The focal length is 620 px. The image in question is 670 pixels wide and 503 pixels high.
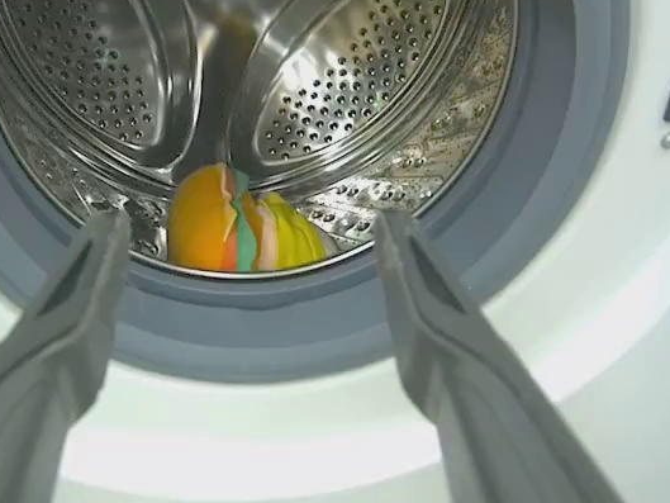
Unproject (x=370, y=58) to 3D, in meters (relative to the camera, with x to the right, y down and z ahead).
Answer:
(0.038, -0.218, 0.696)

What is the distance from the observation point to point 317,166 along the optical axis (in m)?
0.755

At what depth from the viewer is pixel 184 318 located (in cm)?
38.9

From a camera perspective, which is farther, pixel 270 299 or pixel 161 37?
pixel 161 37

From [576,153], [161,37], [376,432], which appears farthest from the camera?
[161,37]

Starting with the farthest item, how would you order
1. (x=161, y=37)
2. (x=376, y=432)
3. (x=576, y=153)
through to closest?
(x=161, y=37) > (x=376, y=432) > (x=576, y=153)

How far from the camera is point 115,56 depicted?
0.627 m

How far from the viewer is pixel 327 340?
380 mm

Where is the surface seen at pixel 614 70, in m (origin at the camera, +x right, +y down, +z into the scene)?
(0.132, -0.087, 0.305)

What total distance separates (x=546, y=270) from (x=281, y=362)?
0.164m

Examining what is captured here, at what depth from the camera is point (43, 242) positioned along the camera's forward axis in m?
0.343

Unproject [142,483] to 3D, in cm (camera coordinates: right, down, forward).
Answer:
(-12.4, 14.7, 39.7)

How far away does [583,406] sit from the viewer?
413 millimetres

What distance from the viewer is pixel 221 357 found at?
37.3cm

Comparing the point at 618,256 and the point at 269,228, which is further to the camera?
the point at 269,228

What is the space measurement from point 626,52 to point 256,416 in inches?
11.54

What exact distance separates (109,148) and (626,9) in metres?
0.543

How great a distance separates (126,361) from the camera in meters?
0.358

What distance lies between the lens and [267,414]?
0.405m

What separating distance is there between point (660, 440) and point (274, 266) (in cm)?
29.1

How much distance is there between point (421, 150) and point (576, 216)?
335mm

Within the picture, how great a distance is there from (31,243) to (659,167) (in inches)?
13.33
